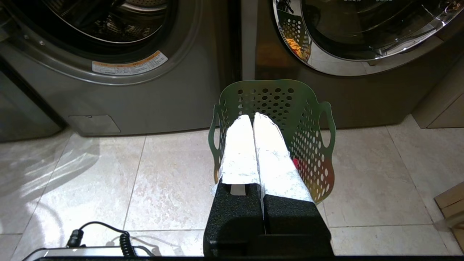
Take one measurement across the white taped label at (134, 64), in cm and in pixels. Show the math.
Actual size ~ 25.1 cm
Opposite edges: (93, 71), (167, 59)
Size in pixels = sqrt((167 - 93)**2 + (71 - 59)**2) = 75 px
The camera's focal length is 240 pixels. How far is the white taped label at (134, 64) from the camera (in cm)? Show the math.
Distance from the camera = focal length * actual size / size in pixels = 240 * 25.1 / 75 = 80.3 cm
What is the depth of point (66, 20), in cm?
76.9
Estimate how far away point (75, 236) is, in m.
0.566
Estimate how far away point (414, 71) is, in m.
0.747
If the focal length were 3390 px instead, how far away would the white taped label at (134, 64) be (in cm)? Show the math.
Distance from the camera = focal length * actual size / size in pixels = 3390 * 25.1 / 75 = 1134.5 cm
